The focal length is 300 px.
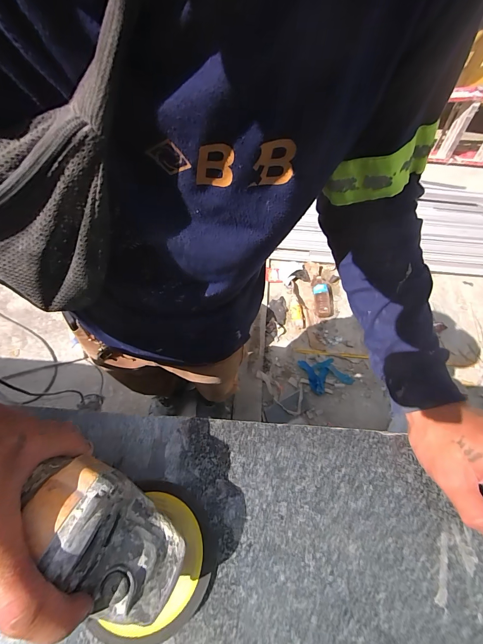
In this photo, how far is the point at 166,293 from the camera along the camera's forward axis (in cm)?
31.2

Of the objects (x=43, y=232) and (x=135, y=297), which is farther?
(x=135, y=297)

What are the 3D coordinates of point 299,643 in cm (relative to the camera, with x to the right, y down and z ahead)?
(4.1, 22.8, 21.4)

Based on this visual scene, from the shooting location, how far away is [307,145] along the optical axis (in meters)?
0.194

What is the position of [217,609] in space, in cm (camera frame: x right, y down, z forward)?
(-1.8, 21.0, 22.1)

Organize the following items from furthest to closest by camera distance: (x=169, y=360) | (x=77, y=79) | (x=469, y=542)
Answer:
1. (x=169, y=360)
2. (x=469, y=542)
3. (x=77, y=79)

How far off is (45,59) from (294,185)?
0.150 m

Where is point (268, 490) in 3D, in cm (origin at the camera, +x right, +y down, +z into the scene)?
(2.3, 14.3, 25.7)

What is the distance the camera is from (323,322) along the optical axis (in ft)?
5.319

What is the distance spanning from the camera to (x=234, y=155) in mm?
186

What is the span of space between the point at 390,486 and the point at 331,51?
31.1 centimetres

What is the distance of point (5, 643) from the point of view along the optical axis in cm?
21.0

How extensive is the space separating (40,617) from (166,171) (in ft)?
0.796

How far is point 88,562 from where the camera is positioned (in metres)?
0.162

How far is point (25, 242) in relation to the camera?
0.660ft

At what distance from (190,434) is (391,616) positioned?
200 millimetres

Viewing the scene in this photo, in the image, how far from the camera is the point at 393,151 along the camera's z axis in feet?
0.818

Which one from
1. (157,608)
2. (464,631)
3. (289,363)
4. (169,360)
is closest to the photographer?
(157,608)

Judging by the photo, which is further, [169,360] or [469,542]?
[169,360]

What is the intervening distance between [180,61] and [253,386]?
1369 millimetres

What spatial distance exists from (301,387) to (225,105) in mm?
1382

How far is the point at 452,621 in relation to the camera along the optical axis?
219 mm

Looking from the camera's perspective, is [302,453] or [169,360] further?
[169,360]
